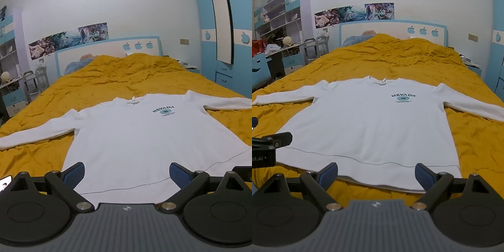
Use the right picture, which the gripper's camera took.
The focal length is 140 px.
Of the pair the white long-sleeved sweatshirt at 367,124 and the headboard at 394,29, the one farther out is the headboard.
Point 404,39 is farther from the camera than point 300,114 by 1.26 meters.
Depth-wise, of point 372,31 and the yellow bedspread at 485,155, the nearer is the yellow bedspread at 485,155.
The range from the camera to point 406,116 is 0.42 meters.
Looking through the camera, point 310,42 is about 1.69 meters away.
